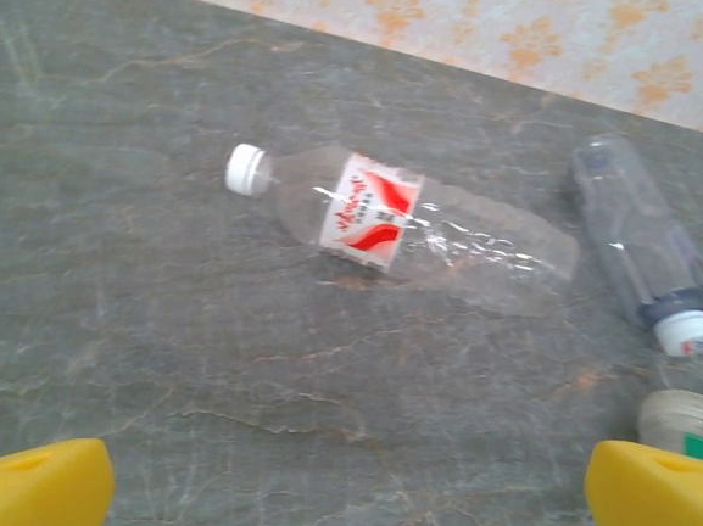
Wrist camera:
Lateral shift needed to align the end effector with the red-and-white label located at (374, 200), in cm? Just the number. Use signs: + is left. -1.5
What advance is still needed to bring the fingertips level with the red-and-white label located at (374, 200), in cm? Just the number. 20.8
What is the depth value of the white-capped bottle located at (436, 236), in cm? Just the number. 28.5
